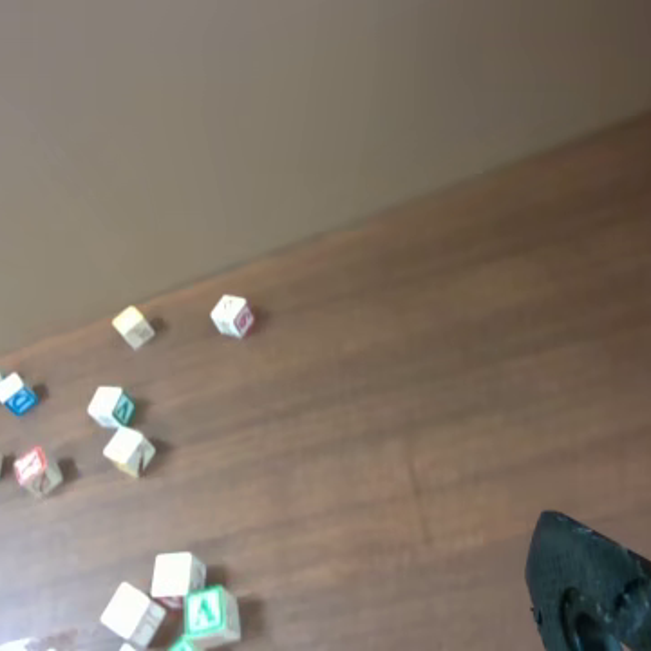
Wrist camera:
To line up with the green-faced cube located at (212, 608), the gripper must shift left.
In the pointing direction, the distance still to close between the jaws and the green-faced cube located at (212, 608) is 215 millimetres.
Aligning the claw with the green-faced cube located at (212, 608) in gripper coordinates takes 24 millimetres left and 276 millimetres down.
